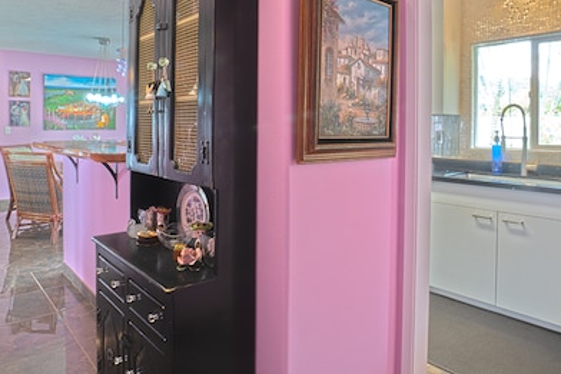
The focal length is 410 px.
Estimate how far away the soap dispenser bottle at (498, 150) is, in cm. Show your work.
Opposite edges: (497, 131), (496, 174)
Physical size ≈ 35.7 cm
Apparent size = sqrt((497 - 496)^2 + (174 - 131)^2) = 43 px
Depth = focal length * physical size / apparent size = 410 * 35.7 / 43 = 340.4 cm
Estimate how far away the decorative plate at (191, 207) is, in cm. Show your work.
Opposite edges: (188, 184), (194, 235)
Physical size ≈ 24.0 cm
Apparent size = sqrt((194 - 188)^2 + (235 - 184)^2) = 51 px
Depth = focal length * physical size / apparent size = 410 * 24.0 / 51 = 192.9 cm
